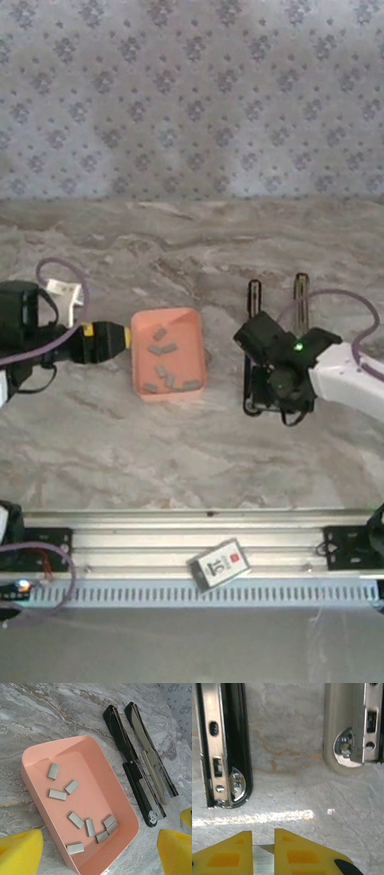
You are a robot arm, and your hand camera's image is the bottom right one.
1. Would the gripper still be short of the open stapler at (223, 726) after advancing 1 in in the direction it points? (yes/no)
Yes
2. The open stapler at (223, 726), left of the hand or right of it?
The open stapler at (223, 726)? left.
